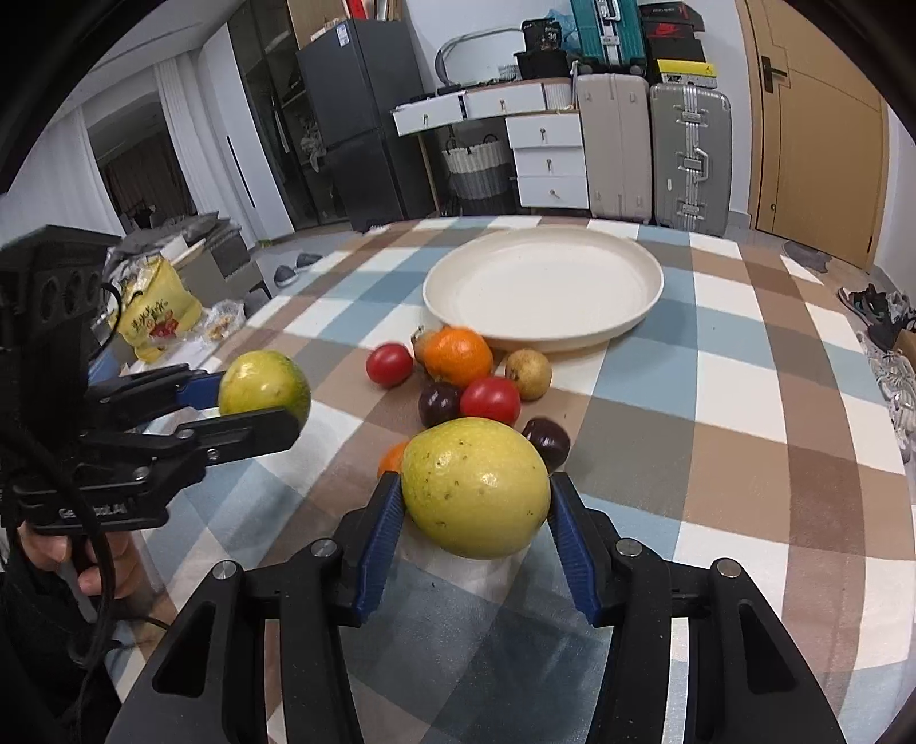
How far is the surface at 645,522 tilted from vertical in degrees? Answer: 90
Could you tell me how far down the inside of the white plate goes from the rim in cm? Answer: 2.5
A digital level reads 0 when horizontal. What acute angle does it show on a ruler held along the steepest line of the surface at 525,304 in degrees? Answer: 1
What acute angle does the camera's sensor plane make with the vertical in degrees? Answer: 40
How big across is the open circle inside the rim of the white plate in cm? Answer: 19.1
